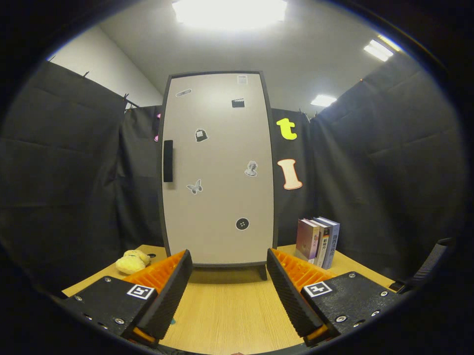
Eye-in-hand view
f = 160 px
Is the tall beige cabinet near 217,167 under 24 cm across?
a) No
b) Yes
a
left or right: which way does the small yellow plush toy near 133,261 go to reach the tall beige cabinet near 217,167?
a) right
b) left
a
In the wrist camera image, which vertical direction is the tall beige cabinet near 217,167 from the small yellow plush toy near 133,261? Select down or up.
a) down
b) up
b
